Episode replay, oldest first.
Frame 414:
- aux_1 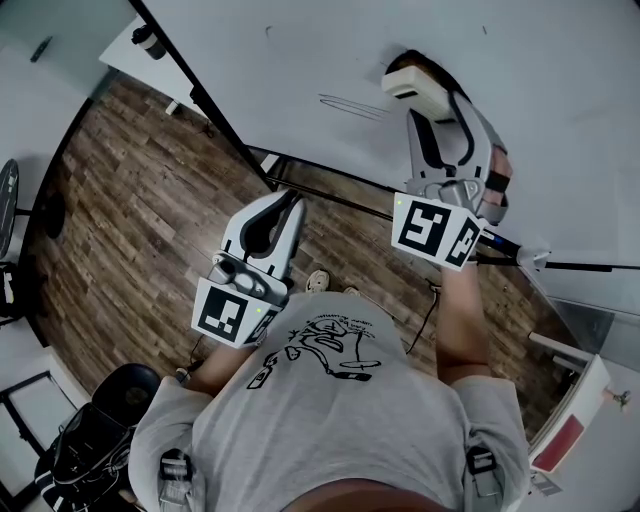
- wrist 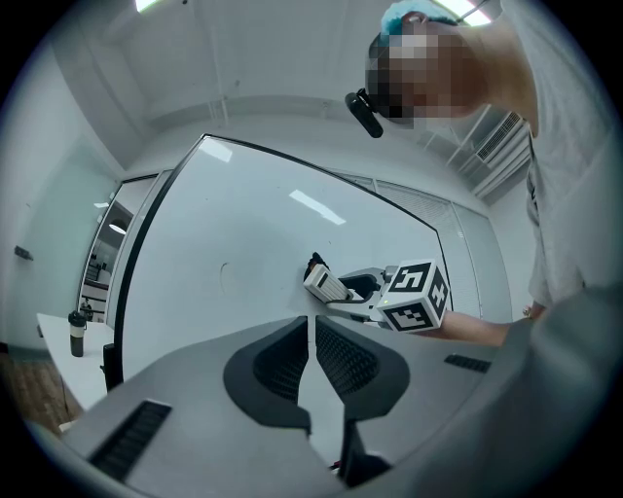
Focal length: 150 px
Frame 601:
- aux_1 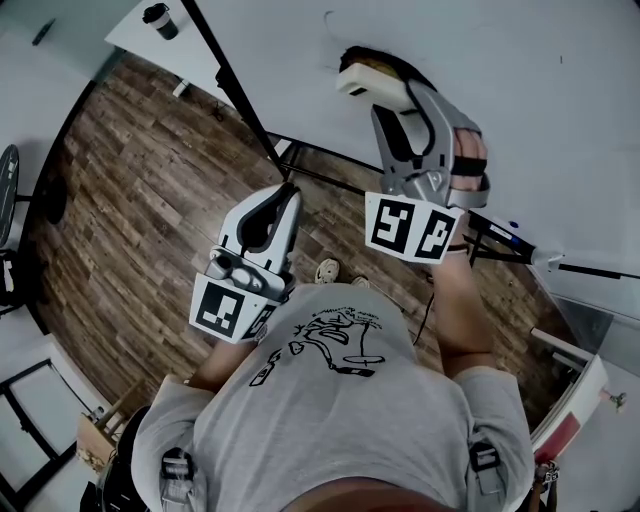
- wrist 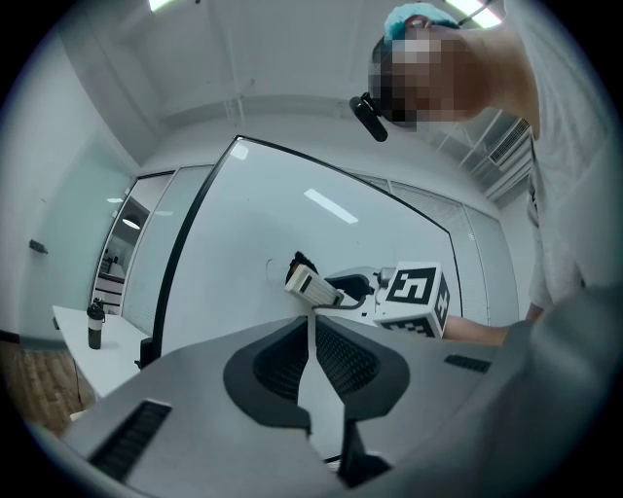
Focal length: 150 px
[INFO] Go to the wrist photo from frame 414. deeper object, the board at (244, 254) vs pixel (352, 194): pixel (352, 194)
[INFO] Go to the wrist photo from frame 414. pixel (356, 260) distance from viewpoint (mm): 385
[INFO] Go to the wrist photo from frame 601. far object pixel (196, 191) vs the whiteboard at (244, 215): pixel (196, 191)
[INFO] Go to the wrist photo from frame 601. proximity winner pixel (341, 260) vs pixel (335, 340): pixel (335, 340)
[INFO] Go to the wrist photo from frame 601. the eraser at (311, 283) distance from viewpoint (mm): 243
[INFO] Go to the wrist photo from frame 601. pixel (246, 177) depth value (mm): 335
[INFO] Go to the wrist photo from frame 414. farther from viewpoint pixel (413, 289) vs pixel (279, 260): pixel (279, 260)
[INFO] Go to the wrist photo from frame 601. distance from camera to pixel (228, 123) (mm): 1436
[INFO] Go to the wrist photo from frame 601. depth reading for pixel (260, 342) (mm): 68
